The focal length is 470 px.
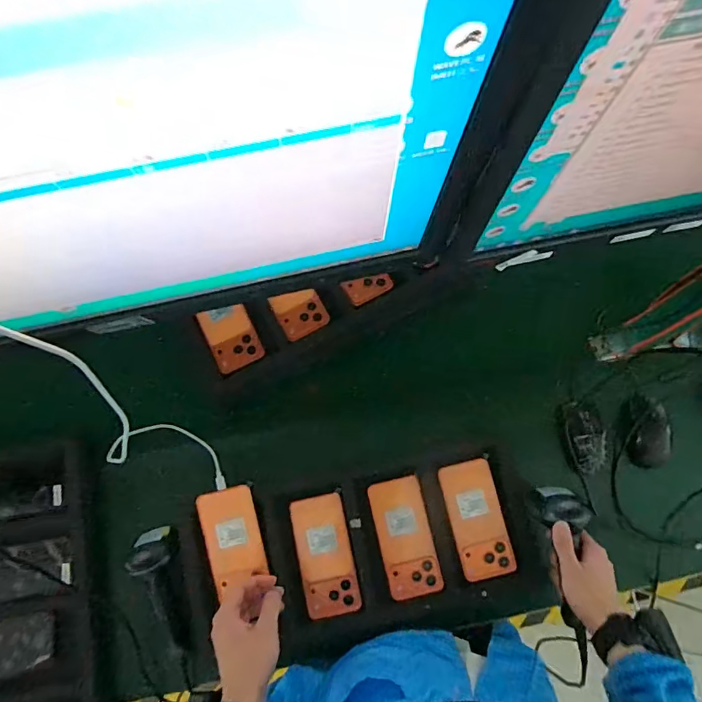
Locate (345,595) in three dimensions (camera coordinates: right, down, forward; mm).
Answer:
(-8, 346, 632)

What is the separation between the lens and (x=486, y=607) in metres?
0.614

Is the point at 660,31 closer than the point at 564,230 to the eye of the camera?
Yes

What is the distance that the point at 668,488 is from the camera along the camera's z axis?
0.715 meters

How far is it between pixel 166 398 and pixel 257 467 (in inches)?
6.77

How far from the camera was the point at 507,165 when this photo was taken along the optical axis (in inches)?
8.86

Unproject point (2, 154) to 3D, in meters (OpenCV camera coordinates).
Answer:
(-0.115, -0.064, 0.165)

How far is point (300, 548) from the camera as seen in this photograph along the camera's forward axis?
655 mm

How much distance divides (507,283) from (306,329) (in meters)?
0.324

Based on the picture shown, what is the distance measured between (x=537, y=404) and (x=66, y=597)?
79.0cm

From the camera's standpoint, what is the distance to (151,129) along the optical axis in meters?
0.166

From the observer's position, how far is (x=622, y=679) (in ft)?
1.386

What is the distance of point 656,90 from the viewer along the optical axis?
0.648 feet

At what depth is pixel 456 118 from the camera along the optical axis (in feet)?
0.636

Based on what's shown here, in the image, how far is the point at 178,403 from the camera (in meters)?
0.716

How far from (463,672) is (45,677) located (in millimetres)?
618

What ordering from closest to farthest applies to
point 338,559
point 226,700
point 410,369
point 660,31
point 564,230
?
point 660,31 < point 564,230 < point 226,700 < point 338,559 < point 410,369

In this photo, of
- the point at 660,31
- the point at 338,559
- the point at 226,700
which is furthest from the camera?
the point at 338,559

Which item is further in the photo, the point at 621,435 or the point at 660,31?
the point at 621,435

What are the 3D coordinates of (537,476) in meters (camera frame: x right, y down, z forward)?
(0.285, 0.193, 0.685)

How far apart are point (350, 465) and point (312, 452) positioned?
0.063 meters

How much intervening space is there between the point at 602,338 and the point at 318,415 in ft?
1.599
